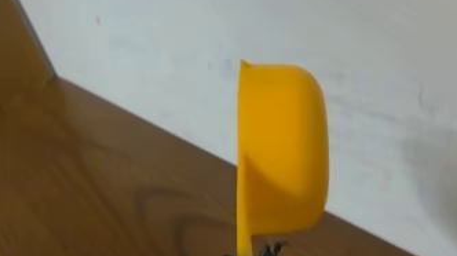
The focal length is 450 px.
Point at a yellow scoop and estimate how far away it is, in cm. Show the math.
Location: (298, 150)
Opposite edges: (238, 176), (328, 177)
Apparent size = sqrt((328 - 238)**2 + (177 - 176)**2) = 90 px
Real size ~ 2.1 cm
Distance from the camera = focal length * real size / apparent size = 450 * 2.1 / 90 = 10.5 cm
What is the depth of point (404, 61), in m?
0.290
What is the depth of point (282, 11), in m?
0.347
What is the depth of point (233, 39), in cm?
41.3
